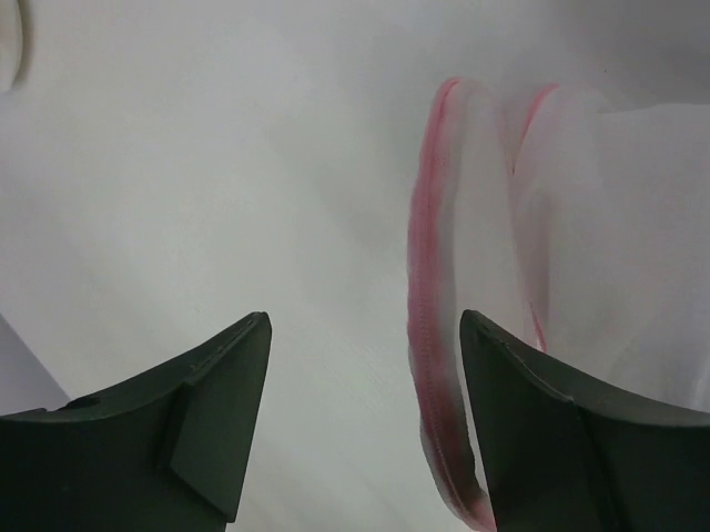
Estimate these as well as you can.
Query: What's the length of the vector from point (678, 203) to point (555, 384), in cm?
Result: 14.8 cm
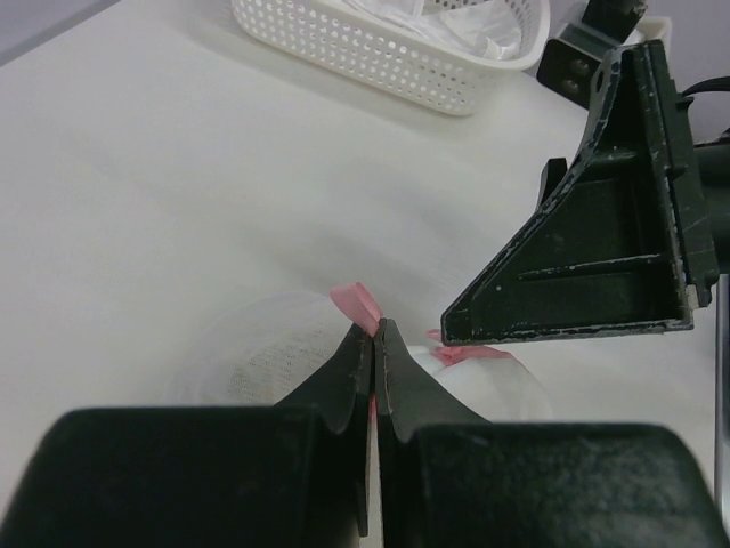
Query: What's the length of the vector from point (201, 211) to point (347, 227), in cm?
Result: 12.2 cm
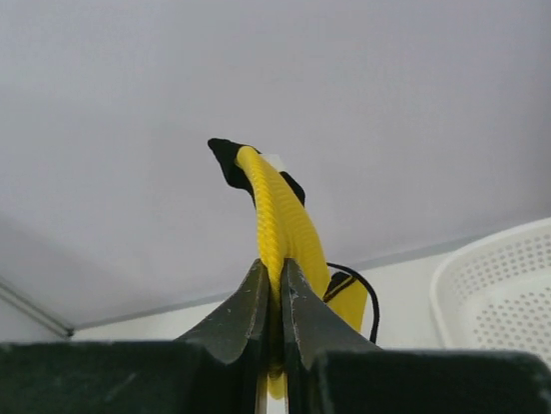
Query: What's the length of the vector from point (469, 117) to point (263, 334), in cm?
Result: 52.4 cm
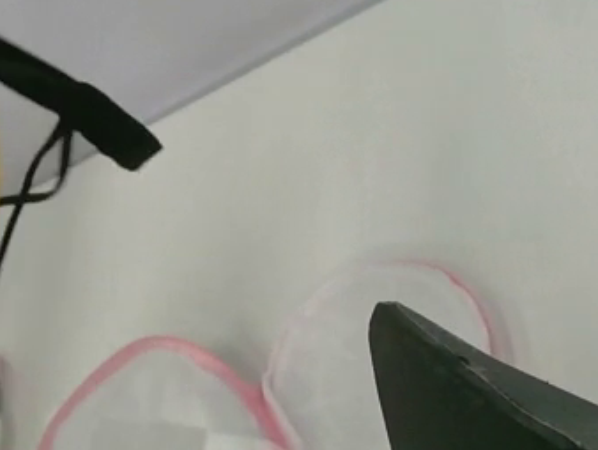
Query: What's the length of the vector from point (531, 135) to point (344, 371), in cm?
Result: 19.7 cm
